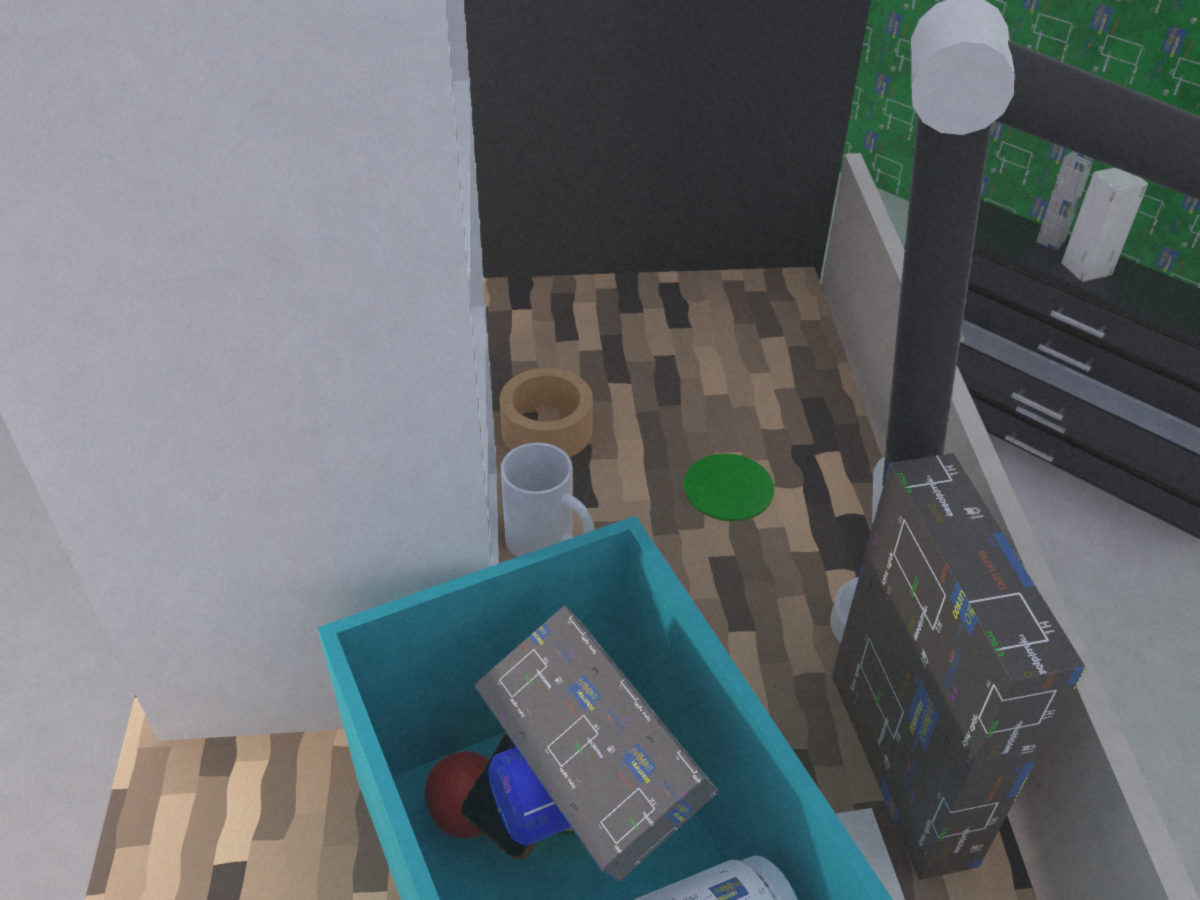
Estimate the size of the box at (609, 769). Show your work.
True span ≈ 17.6 cm
Endpoints: (513, 650), (666, 838)
Apparent span = √((666 - 513)² + (838 - 650)²) = 242 px
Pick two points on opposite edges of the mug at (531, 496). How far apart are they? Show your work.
True span ≈ 7.3 cm
Endpoints: (503, 507), (571, 482)
Apparent span = √((571 - 503)² + (507 - 482)²) = 72 px
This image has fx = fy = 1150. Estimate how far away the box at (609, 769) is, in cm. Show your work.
Depth = focal length · true span / apparent span = 1150 · 17.6 / 242 = 83.6 cm
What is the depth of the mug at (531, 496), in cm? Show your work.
Depth = focal length · true span / apparent span = 1150 · 7.3 / 72 = 116.6 cm
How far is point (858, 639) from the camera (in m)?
0.995
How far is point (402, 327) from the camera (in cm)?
72.0
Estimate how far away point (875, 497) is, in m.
0.986
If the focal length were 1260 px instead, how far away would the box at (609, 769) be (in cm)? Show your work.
Depth = focal length · true span / apparent span = 1260 · 17.6 / 242 = 91.6 cm
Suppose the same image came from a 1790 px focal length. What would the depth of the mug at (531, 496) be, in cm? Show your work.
Depth = focal length · true span / apparent span = 1790 · 7.3 / 72 = 181.5 cm
